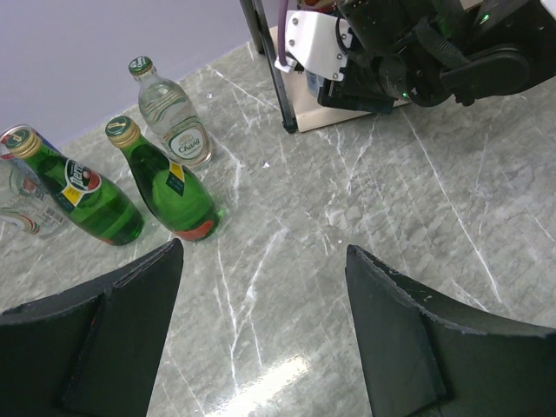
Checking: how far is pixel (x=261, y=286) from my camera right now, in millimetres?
399 millimetres
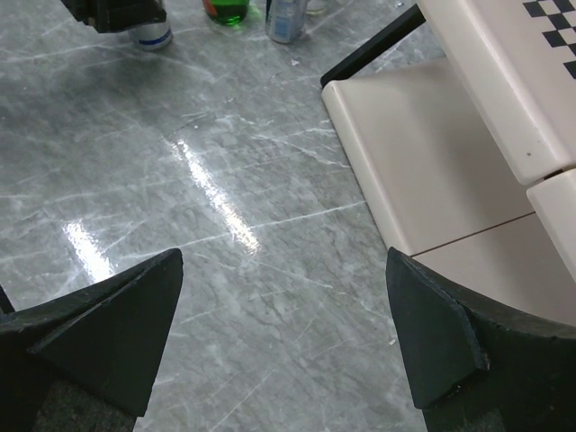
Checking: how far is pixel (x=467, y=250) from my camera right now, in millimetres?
382 millimetres
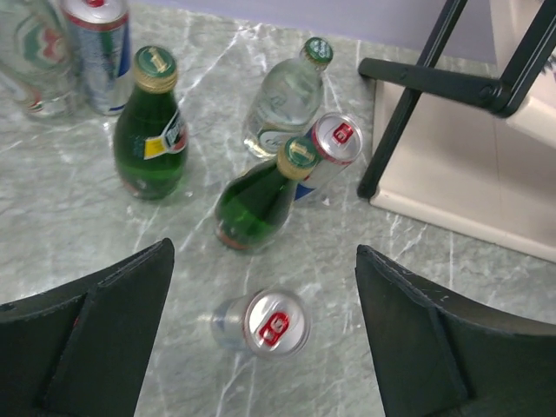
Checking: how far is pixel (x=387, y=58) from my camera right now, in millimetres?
585 millimetres
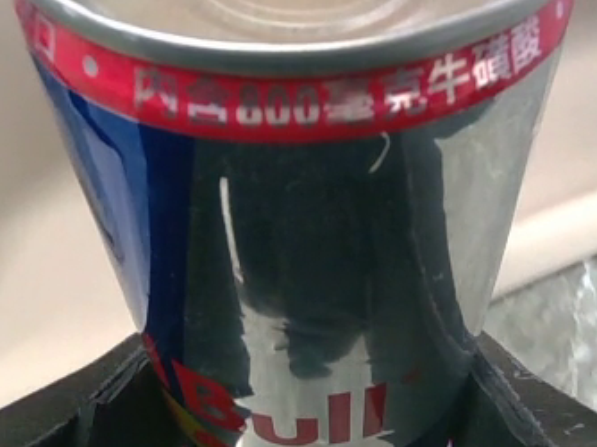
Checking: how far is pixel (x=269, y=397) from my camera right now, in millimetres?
89 millimetres
